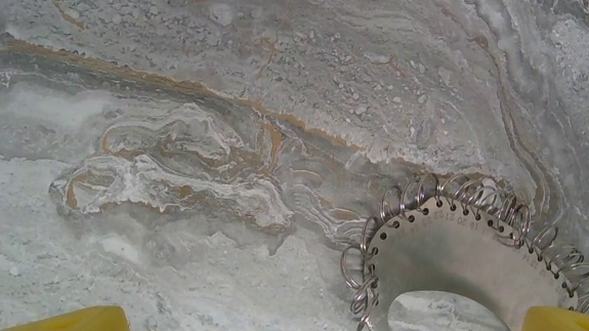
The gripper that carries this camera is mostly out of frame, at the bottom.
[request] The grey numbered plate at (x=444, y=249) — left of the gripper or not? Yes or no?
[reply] No.
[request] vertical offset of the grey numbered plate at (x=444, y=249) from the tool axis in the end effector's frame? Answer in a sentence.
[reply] The up/down offset of the grey numbered plate at (x=444, y=249) from the tool axis, in the tool frame, is 7 centimetres down.
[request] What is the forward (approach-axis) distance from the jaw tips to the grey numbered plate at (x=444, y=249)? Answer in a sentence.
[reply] In the gripper's forward direction, the gap from the tips to the grey numbered plate at (x=444, y=249) measures 12 centimetres.
